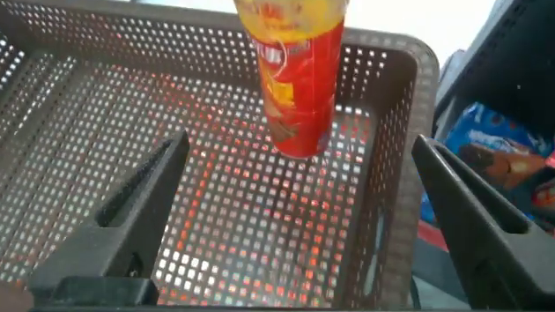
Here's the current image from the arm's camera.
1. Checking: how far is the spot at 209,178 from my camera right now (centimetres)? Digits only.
30.9
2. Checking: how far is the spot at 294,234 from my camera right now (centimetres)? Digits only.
27.5
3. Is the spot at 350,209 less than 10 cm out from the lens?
no
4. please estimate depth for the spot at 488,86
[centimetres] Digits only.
53.3
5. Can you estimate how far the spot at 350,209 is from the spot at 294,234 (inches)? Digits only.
2.3
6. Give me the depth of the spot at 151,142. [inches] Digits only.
13.1
